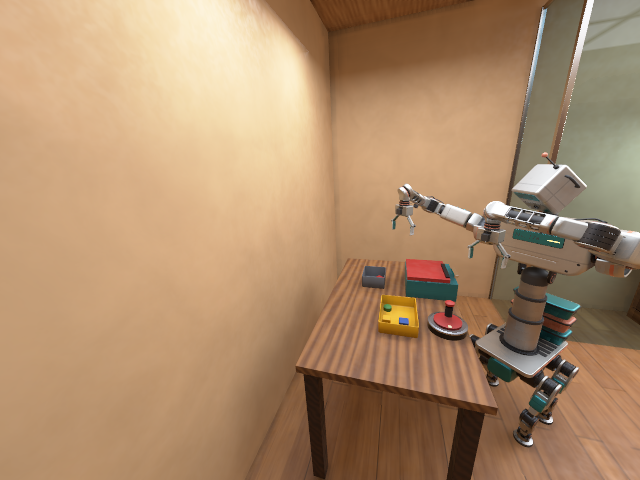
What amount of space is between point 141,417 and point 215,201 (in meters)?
0.810

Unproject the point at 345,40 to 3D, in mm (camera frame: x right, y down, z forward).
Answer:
(269, -2101, 2554)

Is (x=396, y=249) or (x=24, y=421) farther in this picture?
(x=396, y=249)

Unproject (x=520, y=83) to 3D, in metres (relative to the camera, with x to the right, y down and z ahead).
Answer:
(1.869, -1.459, 2.260)

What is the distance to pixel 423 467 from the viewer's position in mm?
1397

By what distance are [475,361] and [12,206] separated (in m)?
1.581

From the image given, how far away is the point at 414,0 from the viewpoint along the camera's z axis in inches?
83.97

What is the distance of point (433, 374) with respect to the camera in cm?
103.2

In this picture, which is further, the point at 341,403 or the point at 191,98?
the point at 341,403

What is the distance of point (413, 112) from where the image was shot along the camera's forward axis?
101.51 inches

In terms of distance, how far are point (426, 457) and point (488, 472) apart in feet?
1.056

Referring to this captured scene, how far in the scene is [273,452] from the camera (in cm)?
151.2

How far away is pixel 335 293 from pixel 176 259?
107.3 cm

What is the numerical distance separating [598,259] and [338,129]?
8.119 ft

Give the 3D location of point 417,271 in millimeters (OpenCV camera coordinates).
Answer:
(657, 212, 1634)

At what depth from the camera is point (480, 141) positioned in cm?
248.8

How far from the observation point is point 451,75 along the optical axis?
238.9 centimetres

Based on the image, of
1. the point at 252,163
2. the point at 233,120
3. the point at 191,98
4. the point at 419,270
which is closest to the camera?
the point at 191,98

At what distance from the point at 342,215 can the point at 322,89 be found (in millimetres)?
1423

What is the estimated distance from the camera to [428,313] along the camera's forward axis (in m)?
1.429

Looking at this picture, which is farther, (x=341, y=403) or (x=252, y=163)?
(x=341, y=403)

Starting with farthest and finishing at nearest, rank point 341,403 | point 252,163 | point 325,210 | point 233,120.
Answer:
point 325,210
point 341,403
point 252,163
point 233,120

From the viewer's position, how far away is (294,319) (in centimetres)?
200.6
